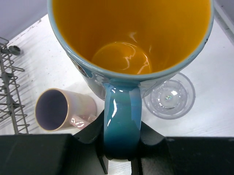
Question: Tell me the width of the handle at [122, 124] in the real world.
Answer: about 0.019 meters

